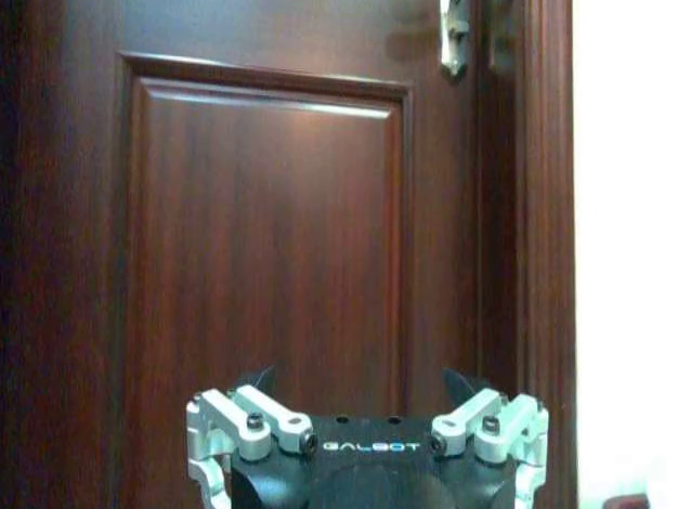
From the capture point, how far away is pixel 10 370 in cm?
47.1

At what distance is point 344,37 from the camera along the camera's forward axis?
0.575m

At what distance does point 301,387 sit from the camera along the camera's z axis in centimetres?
54.5

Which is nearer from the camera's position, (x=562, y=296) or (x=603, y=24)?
(x=562, y=296)

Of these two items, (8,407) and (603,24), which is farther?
(603,24)

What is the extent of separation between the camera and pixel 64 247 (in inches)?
19.61

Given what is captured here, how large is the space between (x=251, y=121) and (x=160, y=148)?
0.449 feet

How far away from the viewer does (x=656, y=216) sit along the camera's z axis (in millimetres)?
533

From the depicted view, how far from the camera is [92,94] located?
0.511 metres

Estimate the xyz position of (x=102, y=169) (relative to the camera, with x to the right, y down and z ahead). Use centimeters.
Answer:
(-34.1, -9.2, 51.0)

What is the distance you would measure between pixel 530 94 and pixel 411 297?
11.05 inches

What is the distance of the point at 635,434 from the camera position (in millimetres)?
505

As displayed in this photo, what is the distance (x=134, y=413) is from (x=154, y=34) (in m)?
0.419

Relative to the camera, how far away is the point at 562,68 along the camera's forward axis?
1.615ft

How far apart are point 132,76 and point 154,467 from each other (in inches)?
16.95

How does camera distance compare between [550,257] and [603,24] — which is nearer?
[550,257]

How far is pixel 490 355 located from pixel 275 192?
1.269 ft

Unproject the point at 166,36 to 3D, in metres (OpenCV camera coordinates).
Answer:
(-0.259, -0.245, 0.531)

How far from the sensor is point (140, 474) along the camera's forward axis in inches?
19.96

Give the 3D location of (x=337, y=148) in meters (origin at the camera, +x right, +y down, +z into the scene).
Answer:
(-0.003, -0.127, 0.568)

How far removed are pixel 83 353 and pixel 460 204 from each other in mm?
599
